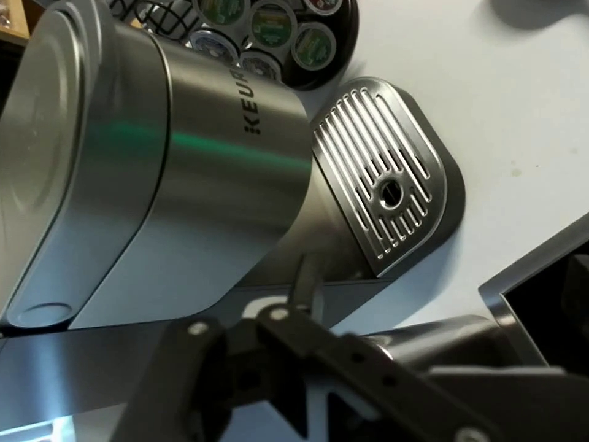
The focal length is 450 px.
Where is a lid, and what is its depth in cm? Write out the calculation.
Location: (314, 46)
Edges: (305, 69), (323, 25)
Size in pixels = sqrt((323 - 305)**2 + (69 - 25)**2) = 48 px
Real size ~ 4.9 cm
Distance from the camera = focal length * real size / size in pixels = 450 * 4.9 / 48 = 45.9 cm
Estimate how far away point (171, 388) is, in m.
0.09
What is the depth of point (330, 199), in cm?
47.7
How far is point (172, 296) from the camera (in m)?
0.29
